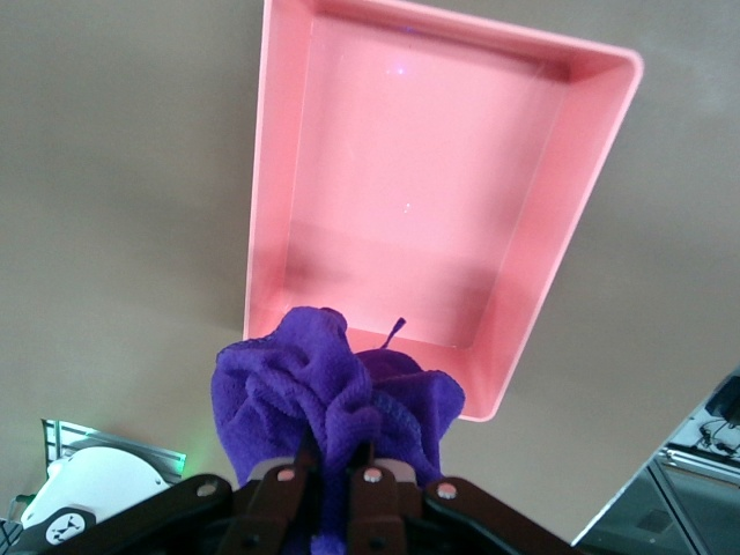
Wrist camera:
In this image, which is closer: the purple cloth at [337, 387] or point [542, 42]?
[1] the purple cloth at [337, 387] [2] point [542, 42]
[1]
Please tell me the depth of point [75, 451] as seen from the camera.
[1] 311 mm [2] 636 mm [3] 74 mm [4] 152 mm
[2]
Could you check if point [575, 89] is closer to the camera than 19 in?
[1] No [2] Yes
[2]
